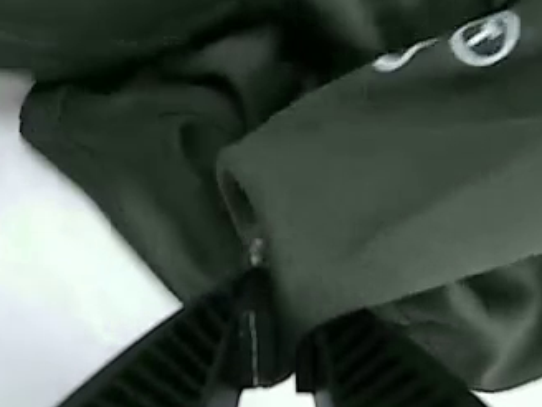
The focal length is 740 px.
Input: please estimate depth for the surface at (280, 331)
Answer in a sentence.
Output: The depth of the surface at (280, 331) is 12.7 cm.
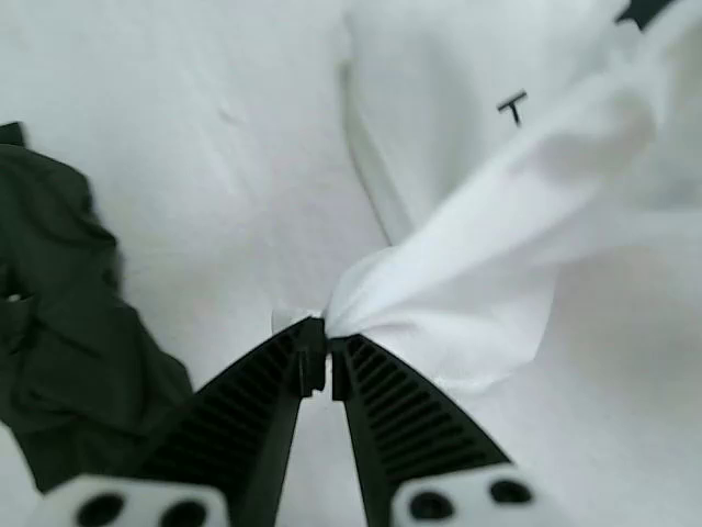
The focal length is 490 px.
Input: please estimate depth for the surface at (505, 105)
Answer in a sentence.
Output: The depth of the surface at (505, 105) is 22.7 cm.
